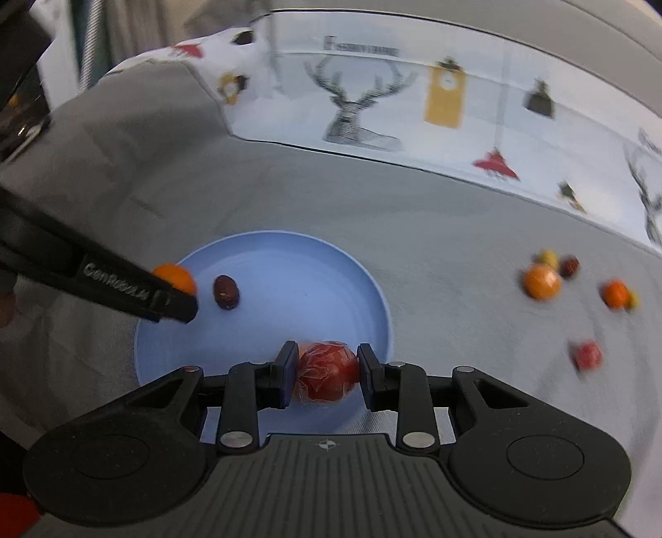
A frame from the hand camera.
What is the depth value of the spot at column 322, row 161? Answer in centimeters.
That's 41.8 cm.
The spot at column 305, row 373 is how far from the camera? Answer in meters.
0.122 m from the camera.
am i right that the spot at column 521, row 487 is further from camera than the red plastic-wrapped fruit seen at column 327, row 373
No.
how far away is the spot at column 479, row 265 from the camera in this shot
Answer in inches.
Looks like 11.5 in.
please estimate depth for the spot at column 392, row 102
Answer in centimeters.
45.6 cm from the camera.
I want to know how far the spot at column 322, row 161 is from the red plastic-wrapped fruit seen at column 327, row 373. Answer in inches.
About 14.2 in apart.
